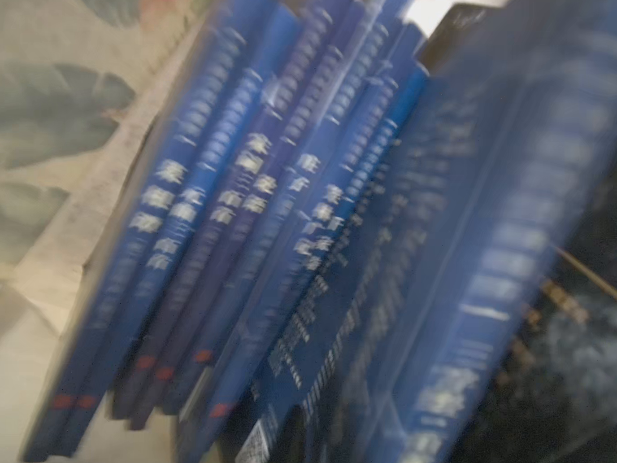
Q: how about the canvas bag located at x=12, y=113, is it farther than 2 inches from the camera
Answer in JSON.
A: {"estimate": true}
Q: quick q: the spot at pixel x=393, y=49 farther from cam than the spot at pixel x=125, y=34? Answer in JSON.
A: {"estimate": false}
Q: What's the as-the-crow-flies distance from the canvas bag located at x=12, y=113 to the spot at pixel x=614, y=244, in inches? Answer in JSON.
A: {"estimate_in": 8.6}
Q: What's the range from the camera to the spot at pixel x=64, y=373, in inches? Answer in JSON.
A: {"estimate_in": 5.4}
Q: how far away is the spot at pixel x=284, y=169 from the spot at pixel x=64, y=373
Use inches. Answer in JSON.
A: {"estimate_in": 4.8}
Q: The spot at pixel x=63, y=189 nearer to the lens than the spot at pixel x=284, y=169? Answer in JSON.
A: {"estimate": false}
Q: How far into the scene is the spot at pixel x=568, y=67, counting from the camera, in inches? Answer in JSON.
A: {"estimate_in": 2.2}
